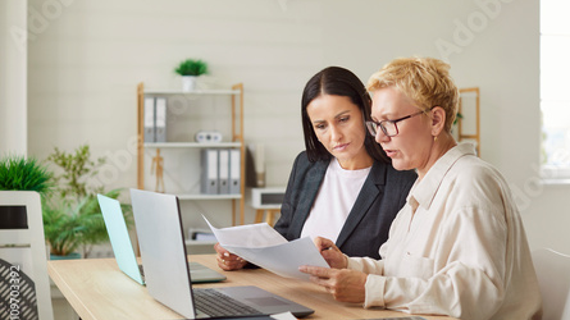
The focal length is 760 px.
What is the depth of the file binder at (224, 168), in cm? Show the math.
Edges: (224, 148), (223, 194)
Actual size ~ 32.0 cm
Size in pixels = sqrt((224 - 223)**2 + (194 - 148)**2) = 46 px
Distance = focal length * actual size / size in pixels = 760 * 32.0 / 46 = 528.7 cm
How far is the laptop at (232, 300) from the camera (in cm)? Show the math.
Edges: (131, 190), (280, 313)
Actual size ~ 36.5 cm
Size in pixels = sqrt((280 - 131)**2 + (313 - 190)**2) = 193 px
Distance = focal length * actual size / size in pixels = 760 * 36.5 / 193 = 143.7 cm
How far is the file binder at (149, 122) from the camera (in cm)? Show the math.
Edges: (149, 96), (149, 142)
Actual size ~ 31.4 cm
Size in pixels = 142 - 96 = 46 px
Distance = focal length * actual size / size in pixels = 760 * 31.4 / 46 = 518.8 cm
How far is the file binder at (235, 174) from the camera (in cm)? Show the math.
Edges: (235, 148), (235, 194)
Actual size ~ 32.3 cm
Size in pixels = 194 - 148 = 46 px
Distance = focal length * actual size / size in pixels = 760 * 32.3 / 46 = 533.7 cm
